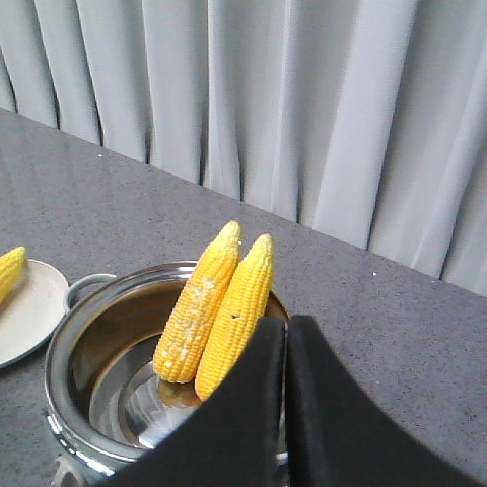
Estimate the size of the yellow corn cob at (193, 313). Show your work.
Physical size ≈ 17.9 cm
Endpoints: (168, 380), (228, 222)
Apparent size = √((228 − 168)² + (380 − 222)²) = 169 px
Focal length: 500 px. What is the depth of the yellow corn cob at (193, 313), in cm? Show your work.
Distance from the camera = focal length × physical size ÷ apparent size = 500 × 17.9 ÷ 169 = 53.0 cm
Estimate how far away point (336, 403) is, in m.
0.078
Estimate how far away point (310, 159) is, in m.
0.806
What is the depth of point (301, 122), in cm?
77.0
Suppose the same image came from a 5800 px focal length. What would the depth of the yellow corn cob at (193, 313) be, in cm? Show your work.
Distance from the camera = focal length × physical size ÷ apparent size = 5800 × 17.9 ÷ 169 = 614.3 cm
